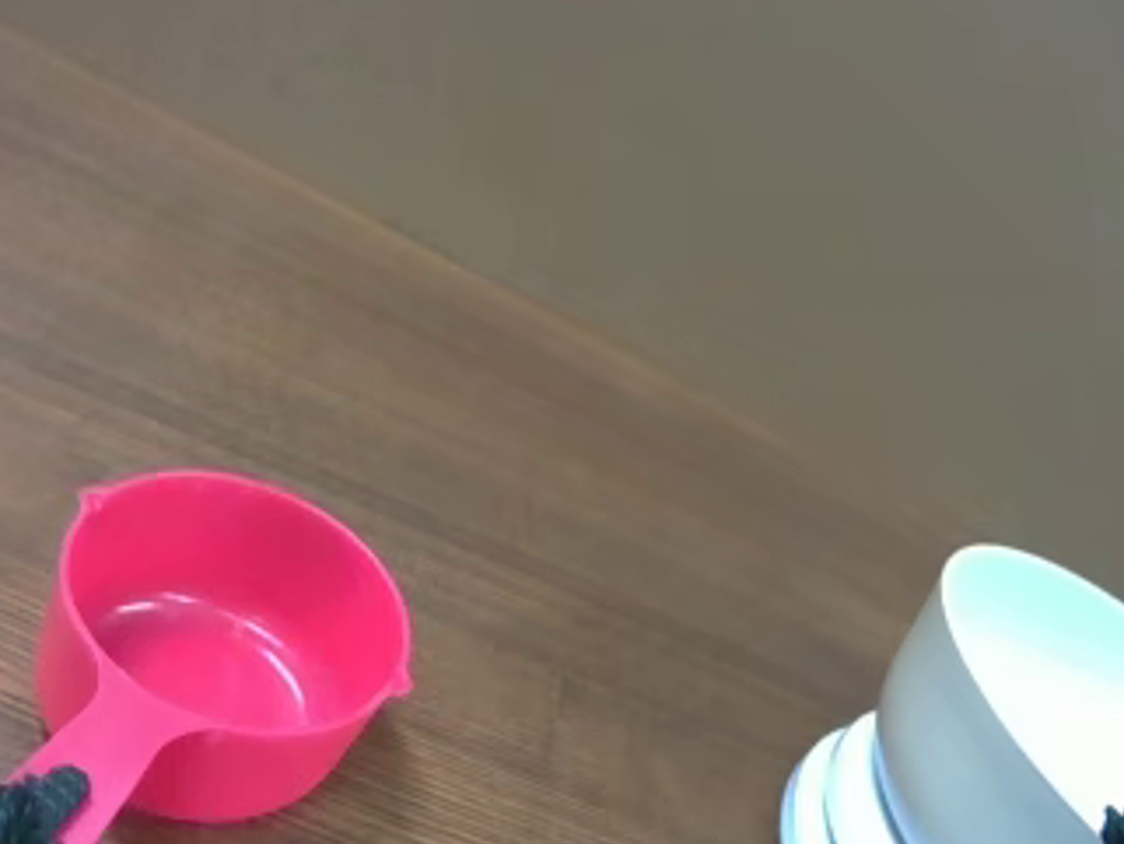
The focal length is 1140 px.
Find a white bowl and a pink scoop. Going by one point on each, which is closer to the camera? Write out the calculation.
White bowl: pixel (1083, 730), depth ≈ 42.0 cm
Pink scoop: pixel (229, 625), depth ≈ 32.4 cm
Comparison: 32.4 < 42.0
Closer: pink scoop
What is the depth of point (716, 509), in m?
0.54
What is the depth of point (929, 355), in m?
0.63
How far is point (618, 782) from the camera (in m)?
0.36
